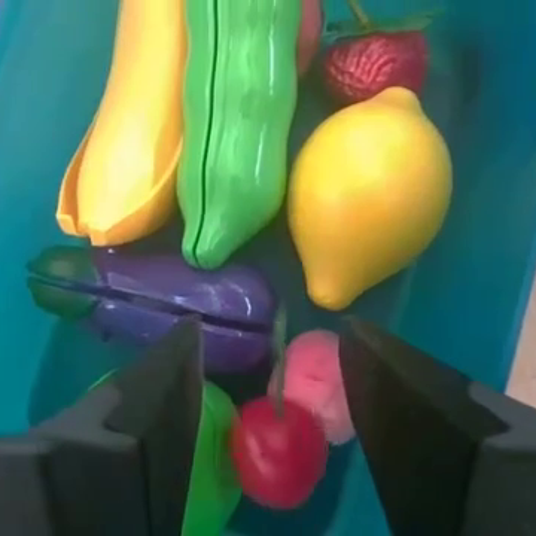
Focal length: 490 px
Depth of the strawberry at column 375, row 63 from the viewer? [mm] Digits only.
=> 137
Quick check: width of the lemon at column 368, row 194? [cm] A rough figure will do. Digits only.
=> 5
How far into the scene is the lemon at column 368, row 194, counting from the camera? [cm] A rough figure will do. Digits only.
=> 12
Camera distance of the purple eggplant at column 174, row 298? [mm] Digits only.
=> 130
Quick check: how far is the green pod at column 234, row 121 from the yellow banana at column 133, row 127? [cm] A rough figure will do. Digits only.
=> 3
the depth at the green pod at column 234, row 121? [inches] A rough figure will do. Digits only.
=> 5
